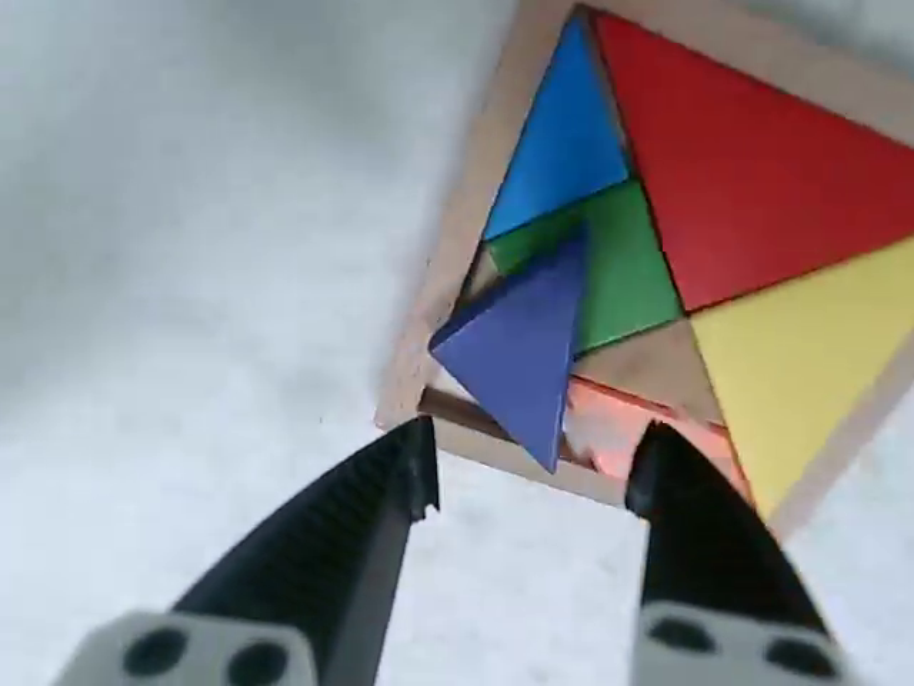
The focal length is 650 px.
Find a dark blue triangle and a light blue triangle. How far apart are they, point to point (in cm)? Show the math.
Dark blue triangle: at (523, 350), depth ≈ 16.9 cm
Light blue triangle: at (566, 145), depth ≈ 15.2 cm
Offset across the image ≈ 4.9 cm
Depth offset = 16.9 - 15.2 = 1.7 cm
Total distance = √(offset across the image² + depth offset²) = √(4.9² + 1.7²) = 5.2 cm
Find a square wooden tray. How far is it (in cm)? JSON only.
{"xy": [466, 227], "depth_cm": 16.2}
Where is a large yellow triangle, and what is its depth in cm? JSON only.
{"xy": [800, 356], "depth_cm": 17.6}
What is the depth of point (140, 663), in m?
0.071
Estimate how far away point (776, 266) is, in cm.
16.7
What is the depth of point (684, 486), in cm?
10.8
